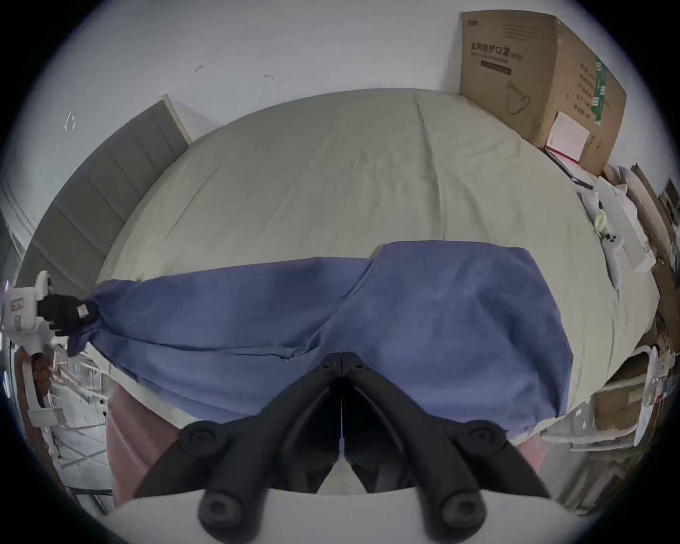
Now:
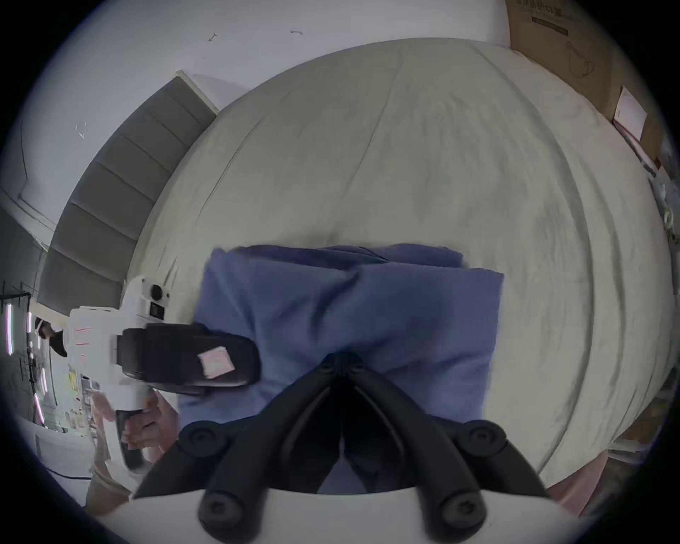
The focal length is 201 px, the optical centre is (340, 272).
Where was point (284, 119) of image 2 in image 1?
[238, 166]
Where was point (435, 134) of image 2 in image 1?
[332, 185]
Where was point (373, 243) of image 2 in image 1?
[270, 261]
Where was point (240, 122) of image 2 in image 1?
[207, 159]
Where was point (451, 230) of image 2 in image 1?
[319, 252]
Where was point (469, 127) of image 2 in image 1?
[361, 176]
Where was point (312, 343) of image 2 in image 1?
[227, 320]
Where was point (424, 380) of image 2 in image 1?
[289, 344]
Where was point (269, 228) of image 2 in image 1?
[213, 251]
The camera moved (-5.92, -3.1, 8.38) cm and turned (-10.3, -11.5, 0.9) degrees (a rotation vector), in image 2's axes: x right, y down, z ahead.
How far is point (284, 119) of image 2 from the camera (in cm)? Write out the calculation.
In image 1: (238, 166)
Lens distortion: too large to triangulate
Estimated depth ≈ 28.6 cm
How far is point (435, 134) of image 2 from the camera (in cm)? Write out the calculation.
In image 1: (332, 185)
Lens distortion: too large to triangulate
Estimated depth ≈ 16.1 cm
